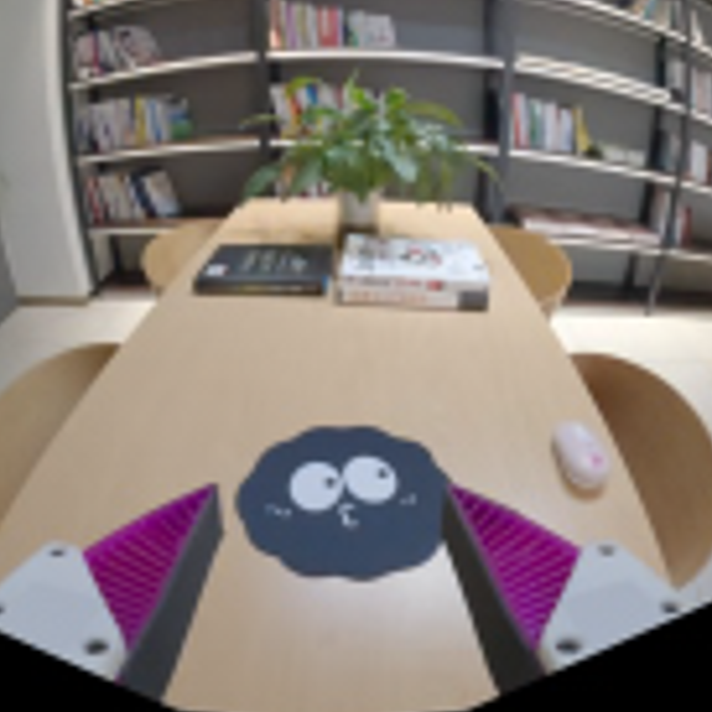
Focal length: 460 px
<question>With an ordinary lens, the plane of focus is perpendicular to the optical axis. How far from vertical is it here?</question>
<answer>35°</answer>
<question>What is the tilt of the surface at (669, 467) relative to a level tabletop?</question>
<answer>76°</answer>
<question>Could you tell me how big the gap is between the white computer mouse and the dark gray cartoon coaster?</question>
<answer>13.9 cm</answer>
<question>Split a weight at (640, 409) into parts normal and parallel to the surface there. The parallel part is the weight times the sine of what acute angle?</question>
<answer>75°</answer>
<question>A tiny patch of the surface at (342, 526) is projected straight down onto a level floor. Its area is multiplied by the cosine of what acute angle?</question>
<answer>1°</answer>
